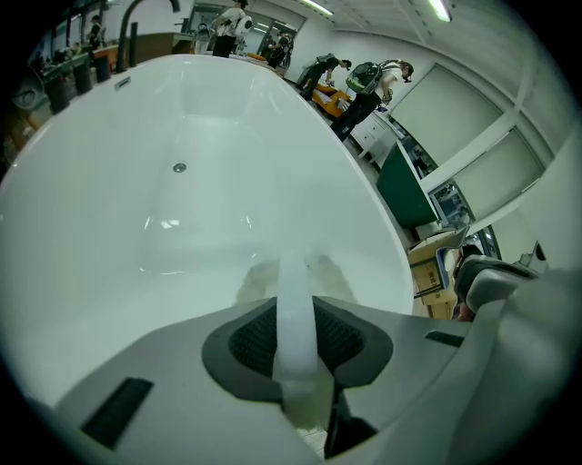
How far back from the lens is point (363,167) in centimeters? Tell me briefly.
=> Estimated at 196.1 centimeters.
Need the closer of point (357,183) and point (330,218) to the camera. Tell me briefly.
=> point (357,183)
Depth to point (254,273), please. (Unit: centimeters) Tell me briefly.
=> Depth: 46.6 centimeters.
